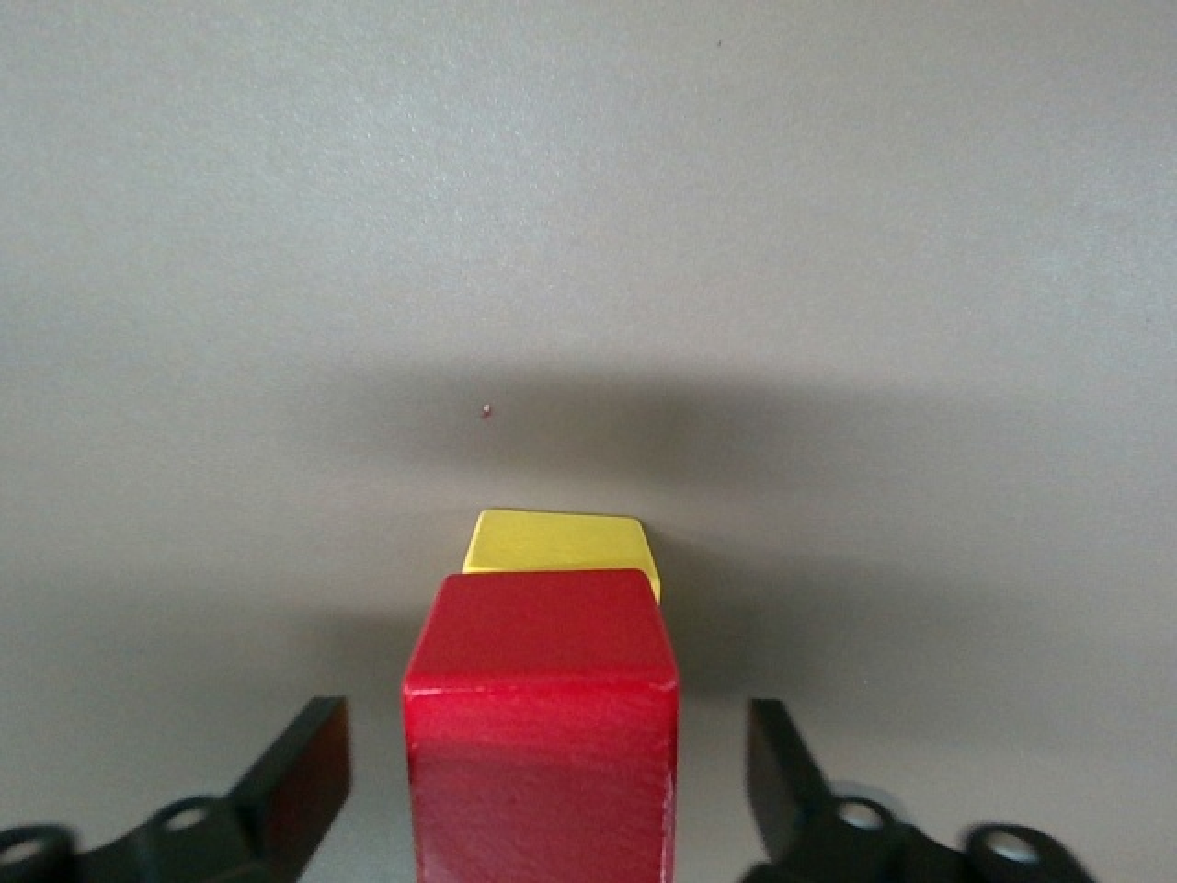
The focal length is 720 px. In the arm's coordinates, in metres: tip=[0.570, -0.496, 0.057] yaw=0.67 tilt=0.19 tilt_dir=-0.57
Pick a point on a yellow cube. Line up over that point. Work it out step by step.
Yellow cube: pixel (558, 545)
Spot straight below the gripper: (549, 718)
Offset right in the image: about 0.003 m
Offset up in the image: about 0.028 m
Image right, in the arm's axes = (cos(yaw), sin(yaw)) = (cos(0.67), sin(0.67)) = (0.784, 0.621)
Image up, in the arm's axes = (-sin(yaw), cos(yaw)) = (-0.621, 0.784)
Move = offset right * image right + offset up * image up = 0.003 * (0.784, 0.621) + 0.028 * (-0.621, 0.784) = (-0.015, 0.024) m
Target = tip + move = (0.570, -0.496) + (-0.015, 0.024) = (0.555, -0.472) m
Distance to move = sqrt((-0.015)^2 + 0.024^2) = 0.028 m
Lined up before the move (within 0.02 m)? 0.028 >= 0.02, so no
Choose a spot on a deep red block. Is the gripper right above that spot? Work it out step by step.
Deep red block: pixel (541, 736)
Spot straight below the gripper: (549, 718)
Offset right in the image: about -0.001 m
Offset up in the image: about 0.023 m, ignoring height (the point only appears below the landing spot because of the viewpoint)
Image right, in the arm's axes = (cos(yaw), sin(yaw)) = (cos(0.67), sin(0.67)) = (0.784, 0.621)
Image up, in the arm's axes = (-sin(yaw), cos(yaw)) = (-0.621, 0.784)
Move = offset right * image right + offset up * image up = -0.001 * (0.784, 0.621) + 0.023 * (-0.621, 0.784) = (-0.015, 0.017) m
Target = tip + move = (0.570, -0.496) + (-0.015, 0.017) = (0.555, -0.479) m
Distance to move = sqrt((-0.015)^2 + 0.017^2) = 0.023 m
Lined up (within 0.02 m)? 0.023 >= 0.02, so no
